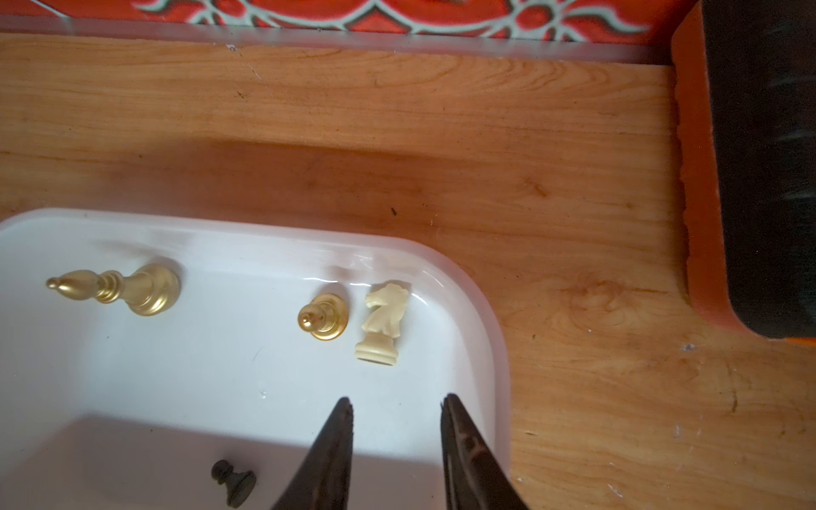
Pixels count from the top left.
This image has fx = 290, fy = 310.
The hand-frame displacement from the fingertips to the black pawn is 89 mm to the left, 90 mm down and 24 mm forward.
